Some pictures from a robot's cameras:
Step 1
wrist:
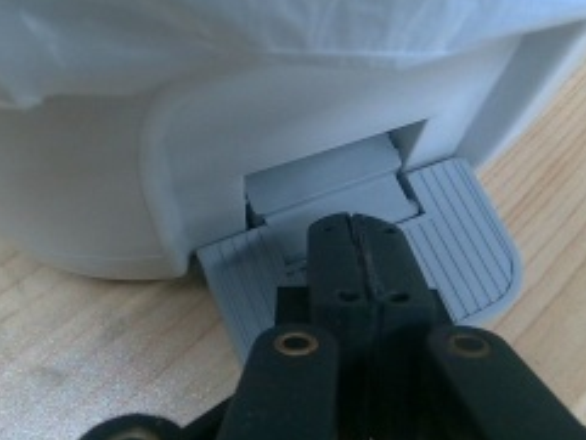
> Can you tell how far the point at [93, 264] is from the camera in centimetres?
11.0 cm
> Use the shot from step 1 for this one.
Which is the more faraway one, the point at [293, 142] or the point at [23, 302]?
the point at [23, 302]
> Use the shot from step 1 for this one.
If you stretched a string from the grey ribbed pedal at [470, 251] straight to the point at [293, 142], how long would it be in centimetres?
4.1 cm
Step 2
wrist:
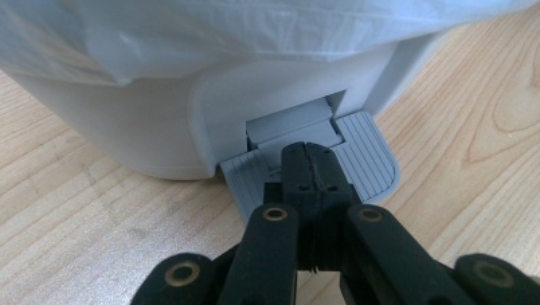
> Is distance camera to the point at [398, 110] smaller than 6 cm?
no
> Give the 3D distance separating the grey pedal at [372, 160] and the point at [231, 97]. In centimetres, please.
6.0 cm
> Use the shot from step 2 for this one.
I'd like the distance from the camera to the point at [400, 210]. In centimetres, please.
12.5 cm
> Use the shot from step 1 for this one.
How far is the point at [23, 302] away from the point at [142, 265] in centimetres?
3.3 cm
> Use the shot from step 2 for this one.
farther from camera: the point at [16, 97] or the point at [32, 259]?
the point at [16, 97]
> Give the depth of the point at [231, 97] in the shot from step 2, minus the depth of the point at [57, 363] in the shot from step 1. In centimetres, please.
-4.7 cm
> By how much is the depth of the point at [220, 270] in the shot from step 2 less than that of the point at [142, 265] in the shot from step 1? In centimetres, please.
4.9 cm
